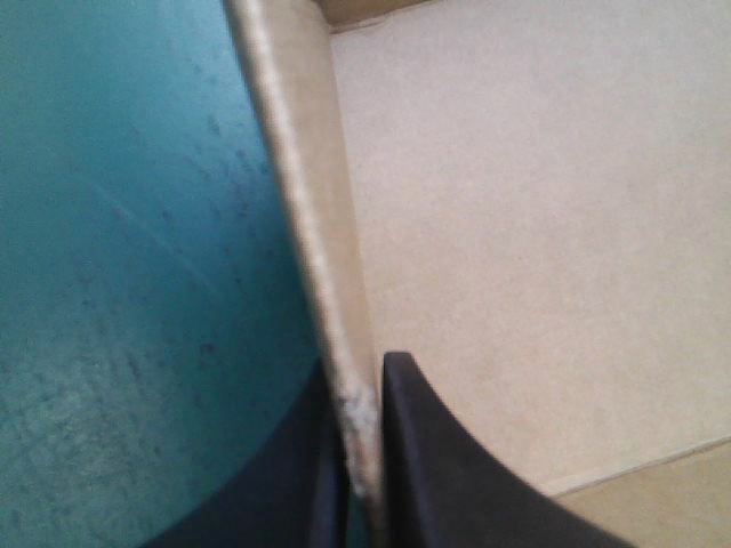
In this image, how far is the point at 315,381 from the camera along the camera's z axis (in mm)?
103

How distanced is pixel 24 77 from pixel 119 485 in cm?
15.3

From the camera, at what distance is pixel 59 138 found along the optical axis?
0.204 metres

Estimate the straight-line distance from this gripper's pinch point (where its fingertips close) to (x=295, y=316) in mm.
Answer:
101

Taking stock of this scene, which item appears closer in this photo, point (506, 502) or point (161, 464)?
point (506, 502)

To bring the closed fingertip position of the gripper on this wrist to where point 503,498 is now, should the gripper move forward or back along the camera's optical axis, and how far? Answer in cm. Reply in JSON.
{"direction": "back", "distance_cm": 5.3}

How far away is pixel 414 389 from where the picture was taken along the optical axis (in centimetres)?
9.7

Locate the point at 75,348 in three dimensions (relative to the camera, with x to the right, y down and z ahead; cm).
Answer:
(-10.5, 3.8, 20.9)

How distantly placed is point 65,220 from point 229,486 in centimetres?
16.6

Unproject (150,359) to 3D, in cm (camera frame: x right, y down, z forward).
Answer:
(-7.9, 4.2, 21.2)

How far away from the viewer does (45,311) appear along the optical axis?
0.679 ft

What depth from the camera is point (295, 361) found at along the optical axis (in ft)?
0.715

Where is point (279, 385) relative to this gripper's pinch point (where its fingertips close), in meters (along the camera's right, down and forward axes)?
(-0.033, 0.022, 0.098)

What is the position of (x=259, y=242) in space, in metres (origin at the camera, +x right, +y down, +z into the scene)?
(-0.038, -0.001, 0.214)

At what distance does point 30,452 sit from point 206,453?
6.3 cm

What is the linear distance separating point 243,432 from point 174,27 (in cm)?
15.2

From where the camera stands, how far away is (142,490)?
215mm

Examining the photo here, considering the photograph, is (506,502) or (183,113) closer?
(506,502)

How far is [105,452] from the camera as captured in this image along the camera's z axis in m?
0.213

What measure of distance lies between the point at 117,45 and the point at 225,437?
150mm

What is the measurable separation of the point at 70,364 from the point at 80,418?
0.067 feet

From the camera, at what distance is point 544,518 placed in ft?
0.202

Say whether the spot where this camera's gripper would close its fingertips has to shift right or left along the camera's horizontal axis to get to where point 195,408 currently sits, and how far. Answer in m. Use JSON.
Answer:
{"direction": "left", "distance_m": 0.064}

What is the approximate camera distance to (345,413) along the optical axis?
91 mm
